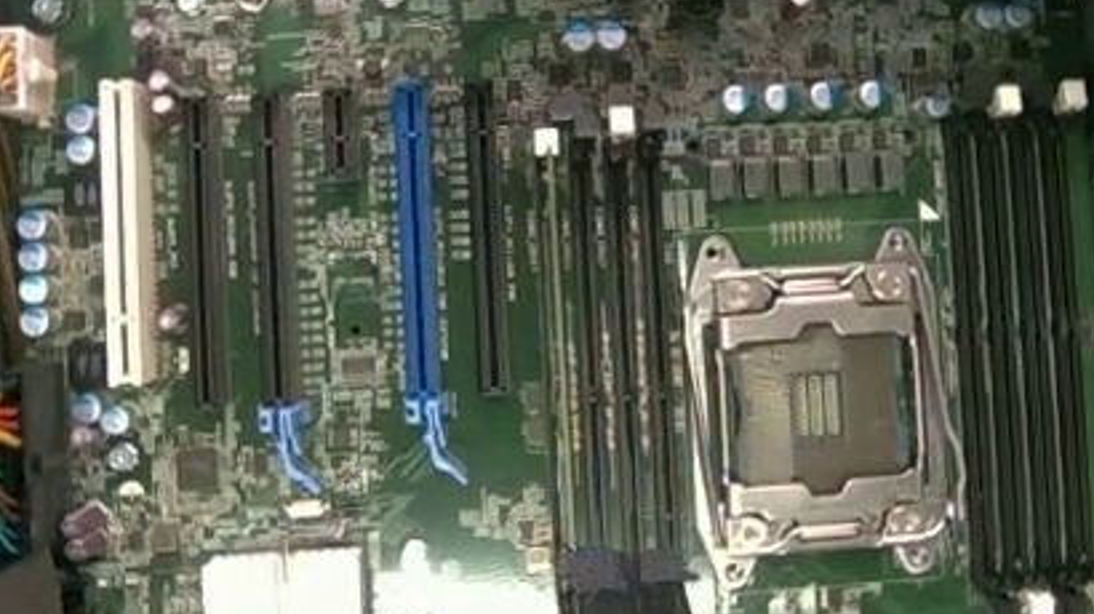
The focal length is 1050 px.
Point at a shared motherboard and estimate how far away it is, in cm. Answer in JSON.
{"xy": [454, 273], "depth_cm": 31.3}
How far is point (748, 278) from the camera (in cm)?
31.4
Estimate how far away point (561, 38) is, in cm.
31.9
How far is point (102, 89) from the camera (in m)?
0.296
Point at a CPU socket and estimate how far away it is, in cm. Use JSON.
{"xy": [823, 417], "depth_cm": 31.4}
